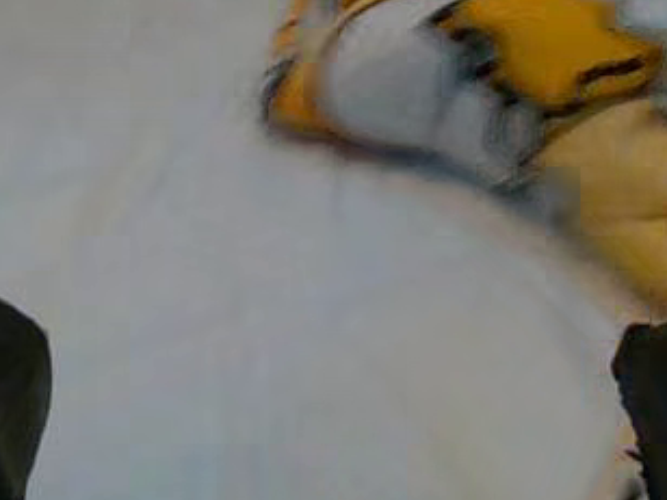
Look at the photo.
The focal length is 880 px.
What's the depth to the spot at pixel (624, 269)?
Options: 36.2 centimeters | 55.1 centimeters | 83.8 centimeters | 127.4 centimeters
36.2 centimeters

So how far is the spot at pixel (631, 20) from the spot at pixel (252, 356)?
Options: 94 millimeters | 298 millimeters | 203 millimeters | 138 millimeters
203 millimeters

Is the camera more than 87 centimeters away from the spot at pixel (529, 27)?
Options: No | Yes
No

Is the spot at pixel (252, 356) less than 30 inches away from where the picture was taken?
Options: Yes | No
Yes

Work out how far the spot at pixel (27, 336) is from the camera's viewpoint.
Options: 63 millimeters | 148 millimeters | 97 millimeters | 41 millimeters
97 millimeters

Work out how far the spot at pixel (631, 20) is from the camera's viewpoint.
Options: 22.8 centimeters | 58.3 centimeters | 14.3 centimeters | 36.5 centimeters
36.5 centimeters

